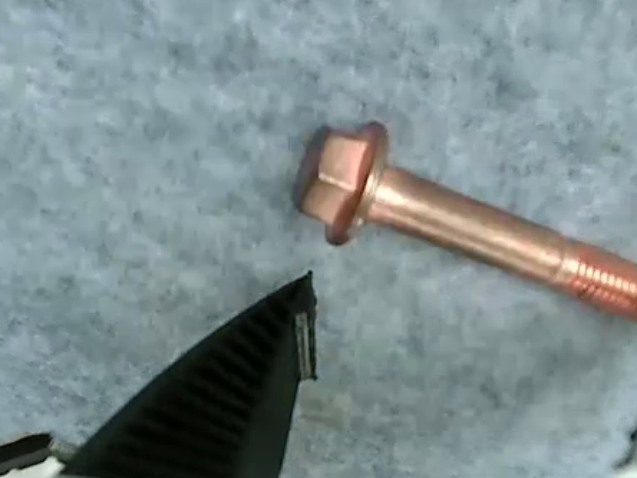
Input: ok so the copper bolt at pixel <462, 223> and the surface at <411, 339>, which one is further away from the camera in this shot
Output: The surface at <411, 339>
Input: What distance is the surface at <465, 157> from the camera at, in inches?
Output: About 4.3in
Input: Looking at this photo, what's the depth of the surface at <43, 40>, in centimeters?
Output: About 11.0cm
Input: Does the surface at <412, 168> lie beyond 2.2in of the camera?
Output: Yes
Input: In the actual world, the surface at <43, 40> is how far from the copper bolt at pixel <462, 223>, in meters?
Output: About 0.078m
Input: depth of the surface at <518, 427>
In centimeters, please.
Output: About 14.8cm
